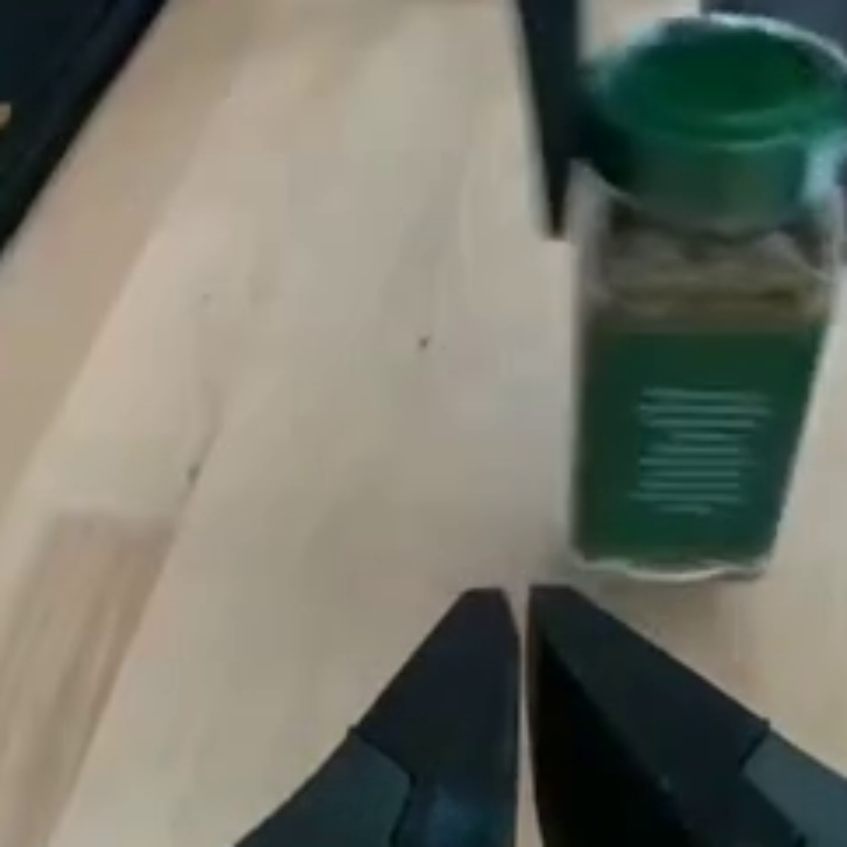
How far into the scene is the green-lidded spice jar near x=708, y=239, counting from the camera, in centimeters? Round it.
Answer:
18
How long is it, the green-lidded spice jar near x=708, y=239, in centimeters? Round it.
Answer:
10
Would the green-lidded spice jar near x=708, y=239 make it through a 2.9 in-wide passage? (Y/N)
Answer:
Y.
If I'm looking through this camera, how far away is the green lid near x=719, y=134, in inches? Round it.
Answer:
7
